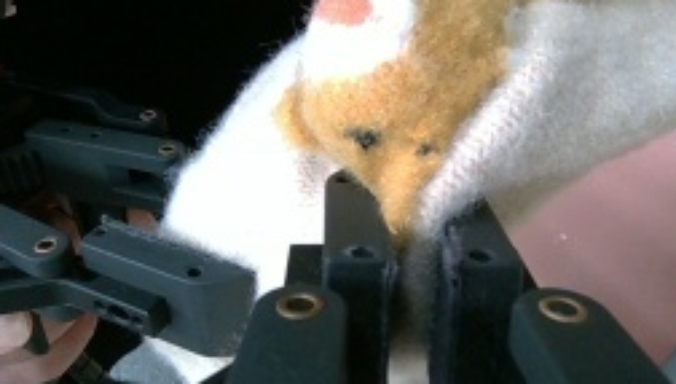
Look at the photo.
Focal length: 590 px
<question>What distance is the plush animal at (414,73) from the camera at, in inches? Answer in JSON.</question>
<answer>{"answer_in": 3.4}</answer>
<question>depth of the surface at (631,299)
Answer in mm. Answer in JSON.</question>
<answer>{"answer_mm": 254}</answer>
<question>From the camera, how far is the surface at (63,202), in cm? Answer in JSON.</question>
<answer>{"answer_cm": 18.4}</answer>
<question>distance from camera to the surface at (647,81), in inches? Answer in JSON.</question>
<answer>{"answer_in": 3.6}</answer>
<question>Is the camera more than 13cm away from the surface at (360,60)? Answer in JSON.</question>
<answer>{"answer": false}</answer>
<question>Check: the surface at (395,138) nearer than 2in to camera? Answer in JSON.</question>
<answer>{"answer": false}</answer>
